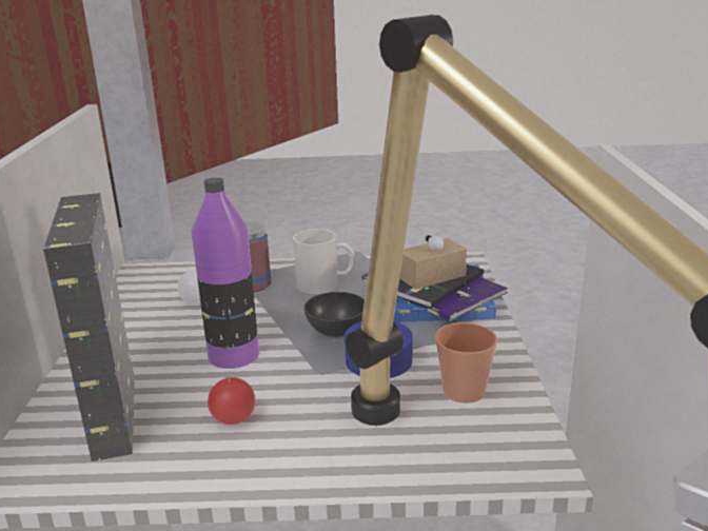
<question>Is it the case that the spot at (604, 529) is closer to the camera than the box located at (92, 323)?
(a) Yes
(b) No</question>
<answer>(b) No</answer>
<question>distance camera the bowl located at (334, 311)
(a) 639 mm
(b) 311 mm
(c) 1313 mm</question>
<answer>(c) 1313 mm</answer>
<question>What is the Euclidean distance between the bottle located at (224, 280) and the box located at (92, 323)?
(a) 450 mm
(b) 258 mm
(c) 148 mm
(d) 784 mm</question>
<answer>(b) 258 mm</answer>
